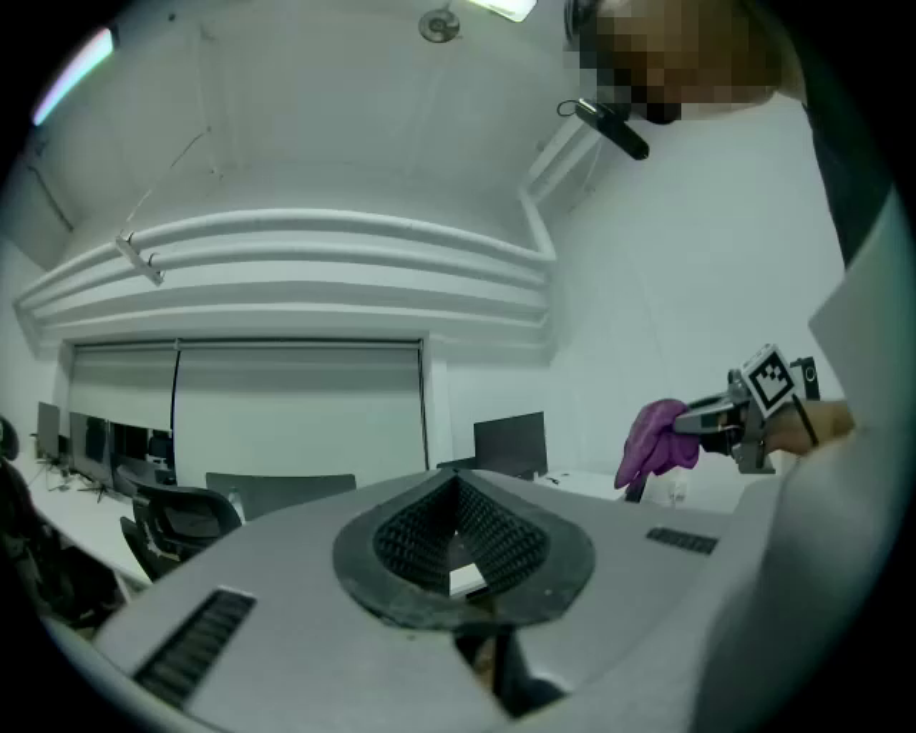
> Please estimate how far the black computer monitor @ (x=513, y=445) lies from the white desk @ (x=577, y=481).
My estimate is 50.2 cm.
